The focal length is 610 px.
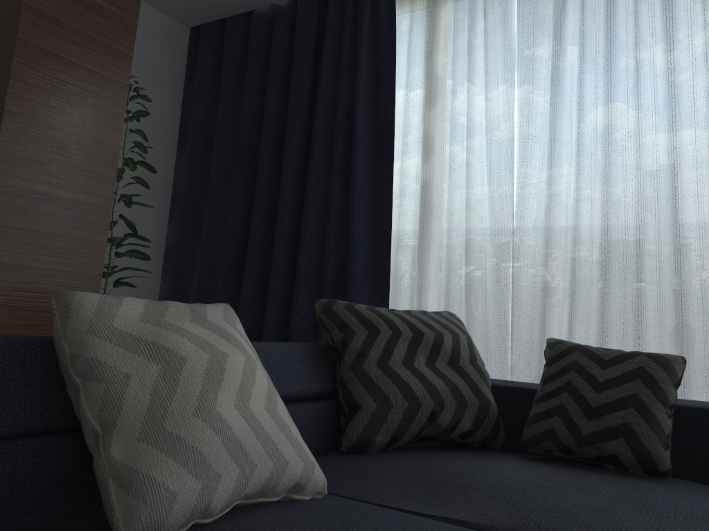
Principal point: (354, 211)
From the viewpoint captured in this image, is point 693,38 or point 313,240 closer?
point 693,38

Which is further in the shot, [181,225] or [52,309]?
[181,225]

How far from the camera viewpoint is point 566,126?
2.76 m

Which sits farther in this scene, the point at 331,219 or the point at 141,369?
the point at 331,219

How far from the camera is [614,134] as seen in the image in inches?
102

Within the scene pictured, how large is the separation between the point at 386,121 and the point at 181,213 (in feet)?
4.83

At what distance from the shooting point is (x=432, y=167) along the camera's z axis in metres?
3.04

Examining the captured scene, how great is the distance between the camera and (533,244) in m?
2.75

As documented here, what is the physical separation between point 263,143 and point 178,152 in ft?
2.47

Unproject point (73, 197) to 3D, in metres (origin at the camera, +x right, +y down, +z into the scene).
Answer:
(-1.01, -0.05, 2.20)

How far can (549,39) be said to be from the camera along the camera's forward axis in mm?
2901

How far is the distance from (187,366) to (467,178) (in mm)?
2031

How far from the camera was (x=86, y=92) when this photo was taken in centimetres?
227

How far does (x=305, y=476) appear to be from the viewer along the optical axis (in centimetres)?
120

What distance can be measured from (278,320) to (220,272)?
0.53 meters

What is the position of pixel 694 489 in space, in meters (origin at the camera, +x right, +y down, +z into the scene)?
(0.82, 0.67, 1.47)

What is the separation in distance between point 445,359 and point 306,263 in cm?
144

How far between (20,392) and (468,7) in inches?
106

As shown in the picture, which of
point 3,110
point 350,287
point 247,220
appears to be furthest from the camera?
point 247,220

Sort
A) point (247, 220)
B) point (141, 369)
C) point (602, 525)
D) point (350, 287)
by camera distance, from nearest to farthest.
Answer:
point (141, 369) < point (602, 525) < point (350, 287) < point (247, 220)

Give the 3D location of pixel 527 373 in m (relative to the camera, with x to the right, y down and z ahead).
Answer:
(0.75, 0.70, 2.65)

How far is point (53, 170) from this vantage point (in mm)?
2143

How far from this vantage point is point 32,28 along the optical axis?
2.10 metres
